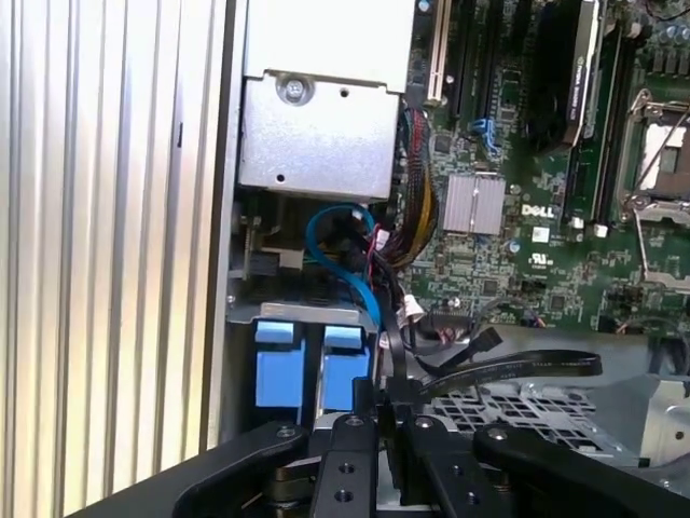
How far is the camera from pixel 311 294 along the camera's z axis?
0.226 m

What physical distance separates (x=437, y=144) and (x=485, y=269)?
10.3 centimetres

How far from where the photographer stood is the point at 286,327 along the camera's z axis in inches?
7.42

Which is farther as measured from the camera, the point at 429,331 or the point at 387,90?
the point at 429,331

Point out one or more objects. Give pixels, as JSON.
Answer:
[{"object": "flat black disk wire", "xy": [508, 368]}, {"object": "light blue cable", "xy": [361, 288]}]

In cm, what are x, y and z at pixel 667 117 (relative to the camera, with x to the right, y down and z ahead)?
(24.7, -11.2, 32.4)

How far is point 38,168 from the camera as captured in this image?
0.317 metres

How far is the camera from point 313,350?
201 mm

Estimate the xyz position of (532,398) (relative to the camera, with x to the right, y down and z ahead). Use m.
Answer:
(0.155, 0.112, 0.351)

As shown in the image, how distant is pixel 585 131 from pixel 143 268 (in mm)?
349

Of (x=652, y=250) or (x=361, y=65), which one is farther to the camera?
(x=652, y=250)

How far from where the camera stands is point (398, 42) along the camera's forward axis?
169mm

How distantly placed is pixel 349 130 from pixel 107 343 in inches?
10.93

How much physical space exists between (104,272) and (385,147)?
0.262 m

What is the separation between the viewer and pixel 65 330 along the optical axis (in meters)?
0.332

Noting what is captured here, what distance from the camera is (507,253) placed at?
0.330m

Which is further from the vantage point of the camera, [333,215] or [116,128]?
[116,128]

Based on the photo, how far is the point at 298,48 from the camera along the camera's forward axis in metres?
0.167
